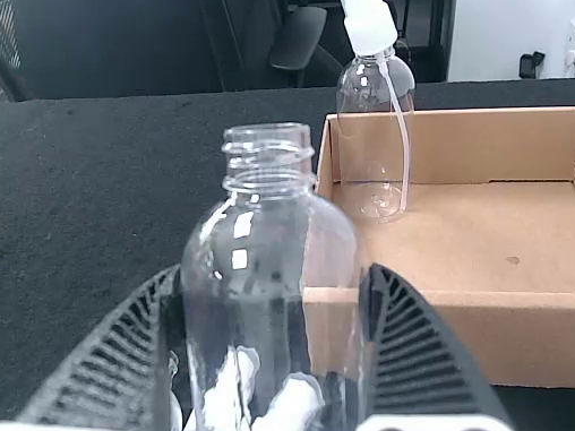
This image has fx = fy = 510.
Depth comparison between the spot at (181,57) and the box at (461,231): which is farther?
The spot at (181,57).
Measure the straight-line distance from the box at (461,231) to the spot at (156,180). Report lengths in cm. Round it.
Roughly 23 centimetres.
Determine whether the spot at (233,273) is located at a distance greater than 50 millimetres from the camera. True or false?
True.
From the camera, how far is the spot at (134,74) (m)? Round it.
Roughly 0.79 metres.
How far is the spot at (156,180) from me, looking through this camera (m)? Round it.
Roughly 0.40 metres.
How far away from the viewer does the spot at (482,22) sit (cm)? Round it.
Roughly 161 centimetres.
